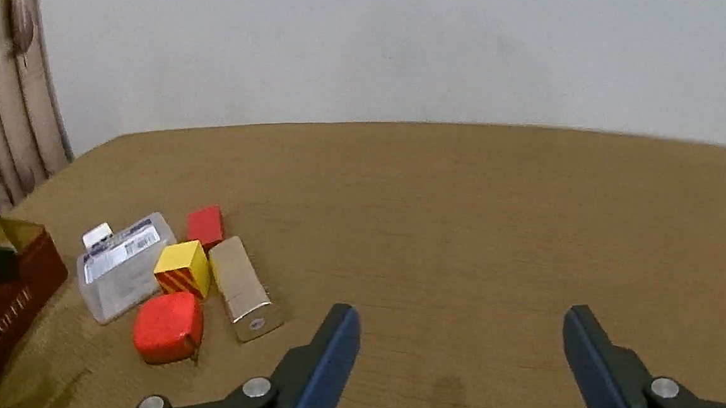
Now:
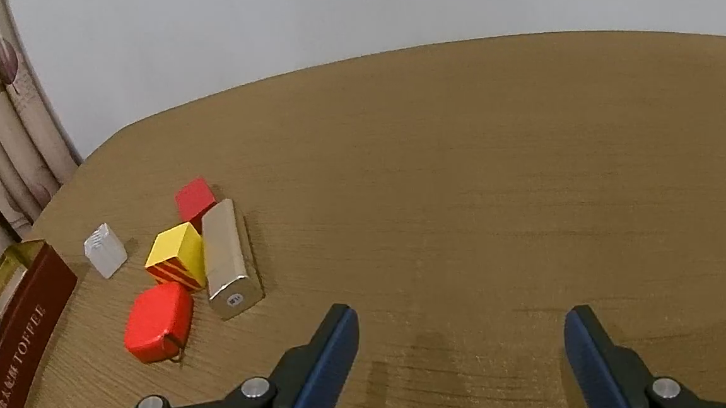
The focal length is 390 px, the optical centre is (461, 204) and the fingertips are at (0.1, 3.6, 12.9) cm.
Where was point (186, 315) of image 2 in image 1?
[197, 326]
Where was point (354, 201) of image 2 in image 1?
[363, 254]
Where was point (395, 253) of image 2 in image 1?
[398, 303]
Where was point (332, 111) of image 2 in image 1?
[344, 169]
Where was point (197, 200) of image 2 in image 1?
[210, 224]
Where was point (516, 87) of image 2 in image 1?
[516, 173]
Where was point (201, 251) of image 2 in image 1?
[209, 270]
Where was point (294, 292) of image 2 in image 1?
[306, 322]
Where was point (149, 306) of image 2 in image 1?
[161, 311]
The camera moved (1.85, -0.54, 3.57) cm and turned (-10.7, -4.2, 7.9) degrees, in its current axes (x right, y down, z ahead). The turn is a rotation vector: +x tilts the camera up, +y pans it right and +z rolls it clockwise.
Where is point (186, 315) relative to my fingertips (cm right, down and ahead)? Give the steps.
In image 1: (197, 326)
Lens distortion: too large to triangulate
Depth by eye ≈ 16.4 cm
Right of the camera ≈ -14.7 cm
Down from the camera ≈ 5.9 cm
Offset = (right, down, depth) − fingertips = (-14.7, 5.9, 16.4) − (0.1, 3.6, 12.9) = (-14.8, 2.3, 3.5) cm
Would closing now pinch that exact spot? no
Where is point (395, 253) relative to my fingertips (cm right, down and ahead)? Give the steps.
In image 1: (398, 303)
Lens distortion: small
With the camera's turn undone = (398, 303) rotated by (10.7, 4.2, -7.9) degrees = (437, 233)
Disparity in x = 437 − 395 = 42 px
Pixels from centre = 437 − 461 = -24 px
Depth = (focal length × move right − pixels from centre × move ahead) ÷ disparity = (390 × 1.85 − (-24) × 3.57) ÷ 42 = (721.5 − (-85.68)) ÷ 42 = 807.18 ÷ 42 = 19.2 cm
Right of the camera = (x − centre x) × depth ÷ focal length = (395 − 461) × 19.2 ÷ 390 = -3.2 cm
Down from the camera = (y − centre y) × depth ÷ focal length = (253 − 204) × 19.2 ÷ 390 = 2.4 cm
Offset = (right, down, depth) − fingertips = (-3.2, 2.4, 19.2) − (0.1, 3.6, 12.9) = (-3.3, -1.2, 6.3) cm
Would closing now pinch that exact spot? no
